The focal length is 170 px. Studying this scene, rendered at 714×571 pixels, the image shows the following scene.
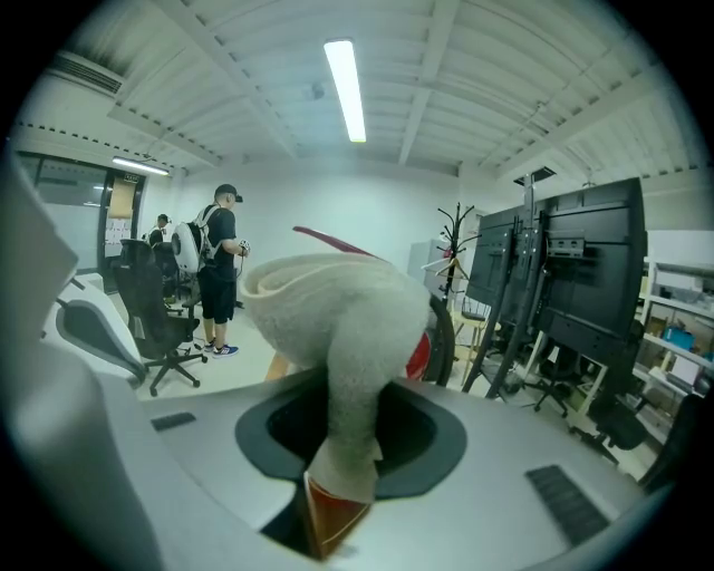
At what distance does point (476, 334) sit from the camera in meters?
1.672

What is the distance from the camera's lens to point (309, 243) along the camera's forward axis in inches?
97.19

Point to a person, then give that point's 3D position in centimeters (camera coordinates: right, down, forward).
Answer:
(220, 269), at (-125.3, -12.3, 130.2)

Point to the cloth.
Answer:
(341,357)

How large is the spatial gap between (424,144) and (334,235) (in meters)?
1.898

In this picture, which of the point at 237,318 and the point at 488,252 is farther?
the point at 237,318

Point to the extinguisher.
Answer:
(422, 355)

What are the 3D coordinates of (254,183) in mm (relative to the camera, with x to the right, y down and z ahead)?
(-1742, -1717, 2392)

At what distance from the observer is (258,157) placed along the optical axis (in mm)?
2350

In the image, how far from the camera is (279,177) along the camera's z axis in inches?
93.27

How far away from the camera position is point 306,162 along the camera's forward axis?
2.324 meters

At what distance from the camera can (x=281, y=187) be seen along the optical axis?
238.5 centimetres

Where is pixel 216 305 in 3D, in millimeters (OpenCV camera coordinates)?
(-1353, 219, 1354)

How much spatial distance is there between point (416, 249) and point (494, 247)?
4.126ft

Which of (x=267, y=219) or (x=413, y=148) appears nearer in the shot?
(x=413, y=148)

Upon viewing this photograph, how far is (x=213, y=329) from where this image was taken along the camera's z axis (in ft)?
4.934

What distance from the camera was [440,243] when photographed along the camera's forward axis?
1777mm

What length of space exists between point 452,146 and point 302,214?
2.428m

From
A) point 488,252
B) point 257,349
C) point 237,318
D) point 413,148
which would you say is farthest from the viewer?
point 237,318

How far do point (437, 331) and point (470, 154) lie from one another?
8.403 feet
